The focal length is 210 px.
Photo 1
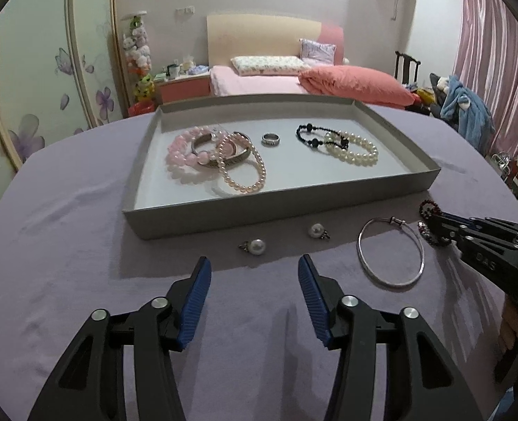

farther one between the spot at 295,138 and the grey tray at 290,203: The spot at 295,138
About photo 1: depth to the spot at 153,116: 22.9 cm
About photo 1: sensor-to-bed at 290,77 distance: 147.9 cm
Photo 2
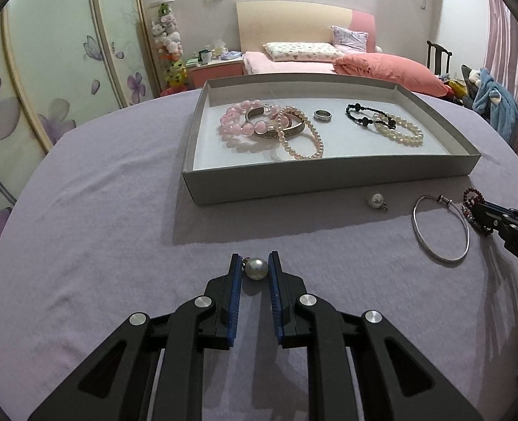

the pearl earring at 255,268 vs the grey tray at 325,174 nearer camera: The pearl earring
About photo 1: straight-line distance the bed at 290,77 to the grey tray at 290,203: 170.9 cm
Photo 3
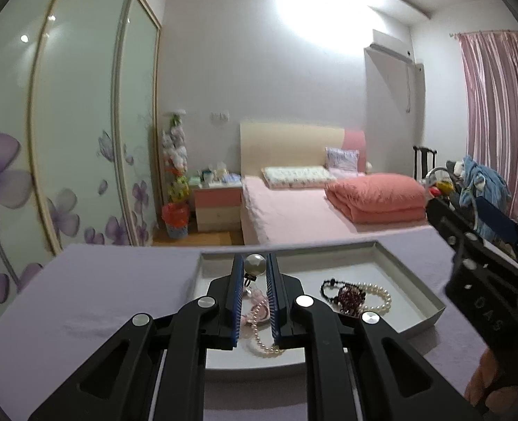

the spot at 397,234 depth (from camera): 45.0 cm
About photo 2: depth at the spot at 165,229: 14.6 cm
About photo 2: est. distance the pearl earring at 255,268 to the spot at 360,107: 25.0 cm
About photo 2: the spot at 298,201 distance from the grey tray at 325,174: 2.8 cm
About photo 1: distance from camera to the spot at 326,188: 15.1 cm
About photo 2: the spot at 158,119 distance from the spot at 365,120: 27.1 cm
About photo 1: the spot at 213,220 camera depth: 15.0 cm
